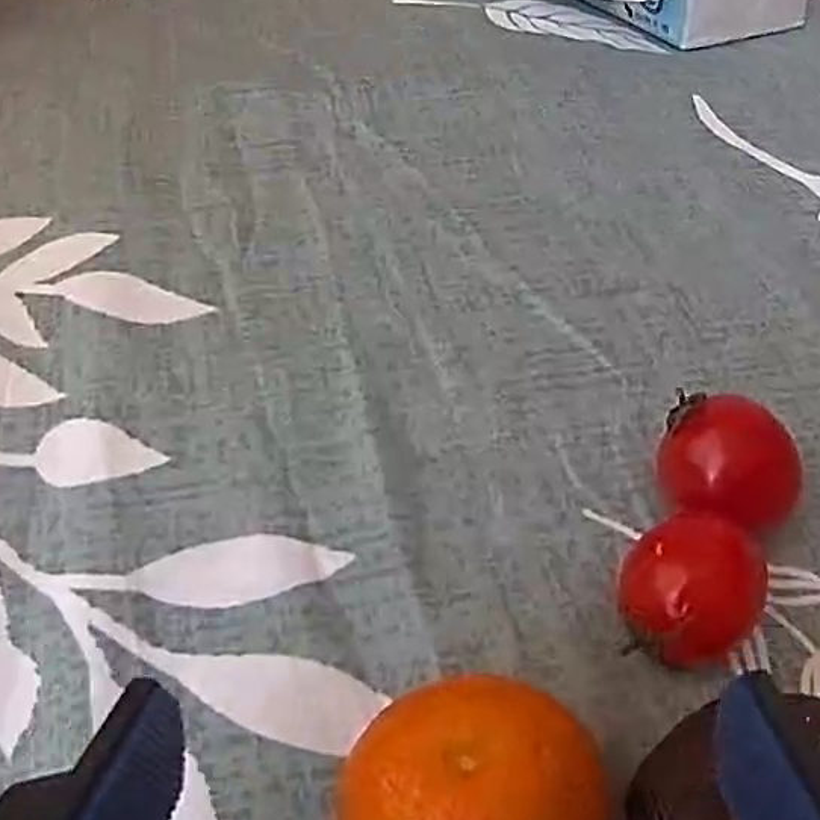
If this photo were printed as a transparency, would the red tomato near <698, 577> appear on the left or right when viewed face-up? right
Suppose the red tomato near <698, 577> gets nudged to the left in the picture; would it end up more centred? yes
